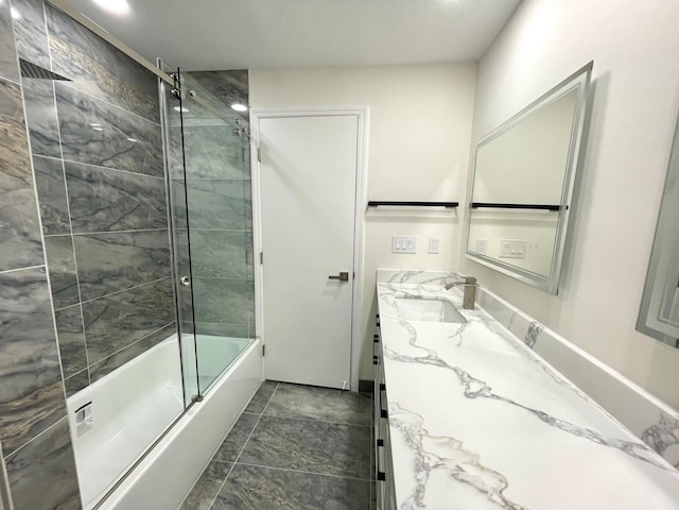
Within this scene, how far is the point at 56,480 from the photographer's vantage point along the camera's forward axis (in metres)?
0.79

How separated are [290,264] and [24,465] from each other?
1548 mm

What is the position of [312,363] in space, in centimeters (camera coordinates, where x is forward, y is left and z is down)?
(220, 22, 90)

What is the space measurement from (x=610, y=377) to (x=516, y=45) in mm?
1479

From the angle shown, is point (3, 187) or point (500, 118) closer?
point (3, 187)

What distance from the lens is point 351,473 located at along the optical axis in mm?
1481

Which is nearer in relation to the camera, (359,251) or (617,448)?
(617,448)

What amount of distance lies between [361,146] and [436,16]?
0.78 m

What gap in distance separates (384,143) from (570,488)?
6.10 ft

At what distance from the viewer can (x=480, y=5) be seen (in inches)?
50.6

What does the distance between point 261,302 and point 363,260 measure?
0.90 meters

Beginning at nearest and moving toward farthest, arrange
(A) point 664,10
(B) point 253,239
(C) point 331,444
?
(A) point 664,10, (C) point 331,444, (B) point 253,239

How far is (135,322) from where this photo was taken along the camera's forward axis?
5.77 ft

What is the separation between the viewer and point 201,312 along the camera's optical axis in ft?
6.17

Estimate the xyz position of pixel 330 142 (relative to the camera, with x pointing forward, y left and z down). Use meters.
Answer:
(1.93, 0.07, -0.81)

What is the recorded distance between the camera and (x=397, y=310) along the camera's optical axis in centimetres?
146

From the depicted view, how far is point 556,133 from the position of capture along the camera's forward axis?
0.98m

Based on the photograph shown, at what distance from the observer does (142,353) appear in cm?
182

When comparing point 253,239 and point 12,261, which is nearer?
point 12,261

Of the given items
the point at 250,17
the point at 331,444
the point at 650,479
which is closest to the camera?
the point at 650,479

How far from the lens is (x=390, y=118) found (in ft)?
6.14

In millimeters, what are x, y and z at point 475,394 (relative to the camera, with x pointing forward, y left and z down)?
(764, -391, 400)

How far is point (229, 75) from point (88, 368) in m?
2.07
